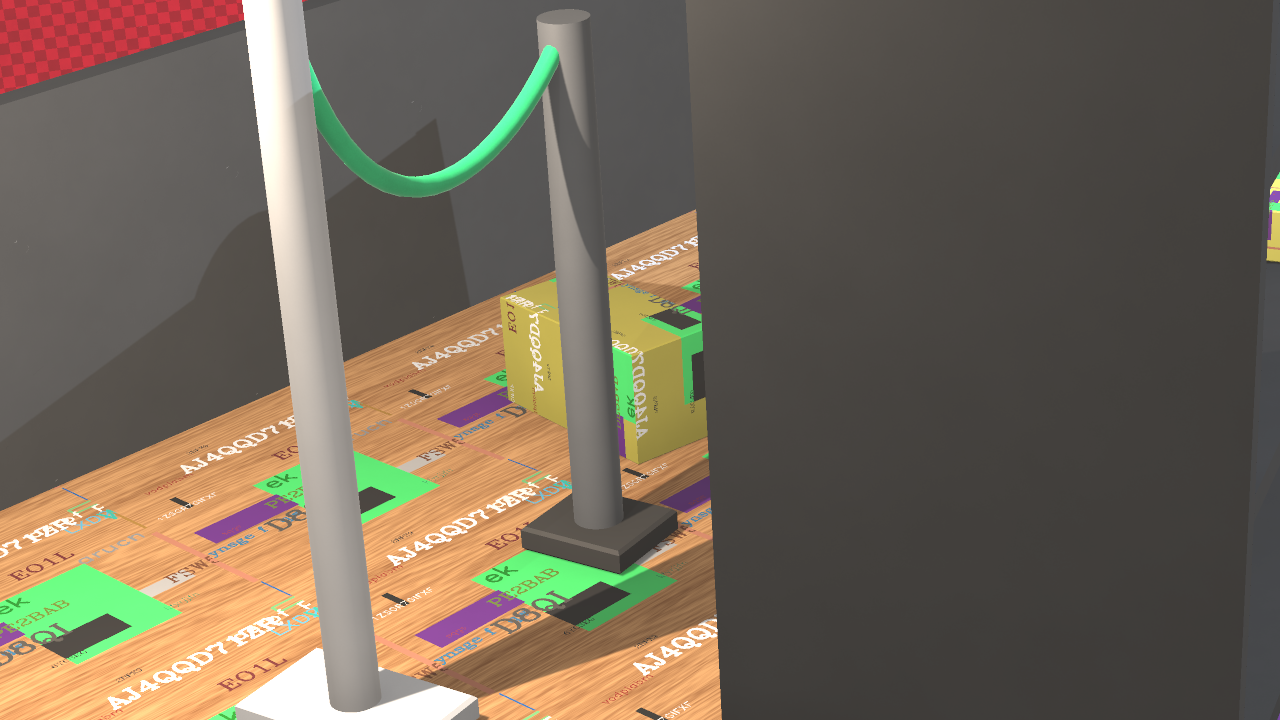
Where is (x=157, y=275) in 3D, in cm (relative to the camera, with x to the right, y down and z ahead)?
(-31.7, -5.6, 163.2)

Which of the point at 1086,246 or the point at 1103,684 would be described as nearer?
the point at 1086,246

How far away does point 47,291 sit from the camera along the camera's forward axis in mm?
1571

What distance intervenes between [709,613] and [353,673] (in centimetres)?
21.1

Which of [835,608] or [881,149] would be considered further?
[835,608]

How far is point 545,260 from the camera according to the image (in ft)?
6.24

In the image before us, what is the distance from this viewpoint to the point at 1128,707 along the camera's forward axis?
1119mm

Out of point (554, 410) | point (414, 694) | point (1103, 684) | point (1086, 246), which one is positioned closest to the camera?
point (1086, 246)

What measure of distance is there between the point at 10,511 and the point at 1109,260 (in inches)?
29.53

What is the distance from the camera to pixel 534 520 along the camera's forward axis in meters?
1.42

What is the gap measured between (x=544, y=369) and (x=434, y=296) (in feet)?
0.94

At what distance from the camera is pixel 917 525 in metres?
1.13

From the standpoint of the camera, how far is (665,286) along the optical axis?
1769mm

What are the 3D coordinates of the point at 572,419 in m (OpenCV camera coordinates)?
(-0.038, 0.033, 1.379)

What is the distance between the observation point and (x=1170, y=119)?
100.2cm

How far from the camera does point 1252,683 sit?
1218 mm

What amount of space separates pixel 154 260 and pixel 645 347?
355mm
